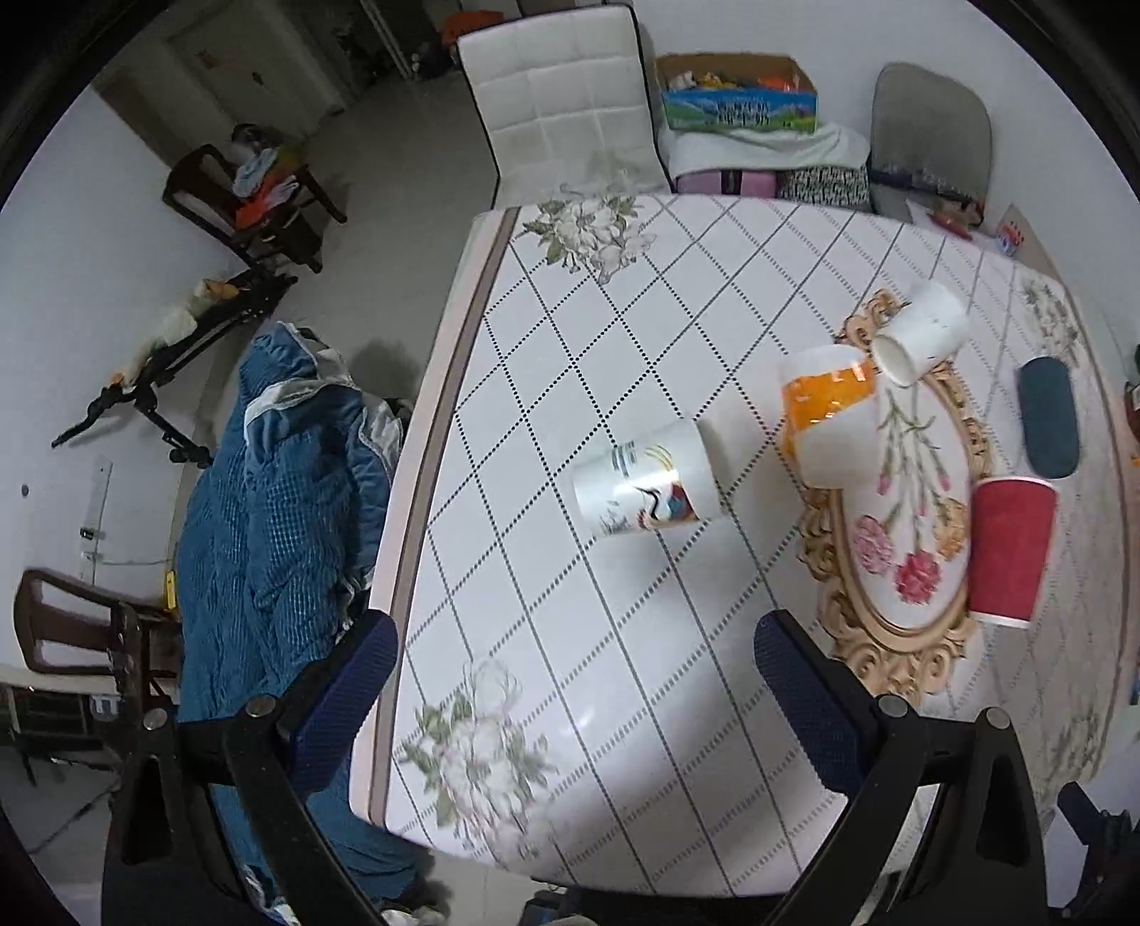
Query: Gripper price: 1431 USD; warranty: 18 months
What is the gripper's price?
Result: 1431 USD
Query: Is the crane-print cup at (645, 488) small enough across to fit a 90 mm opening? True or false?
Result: True
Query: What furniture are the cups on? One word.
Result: Table
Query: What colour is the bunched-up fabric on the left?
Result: Blue with white edging
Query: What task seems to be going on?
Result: A two-jawed gripper seems to be about to pick up or sort cups.
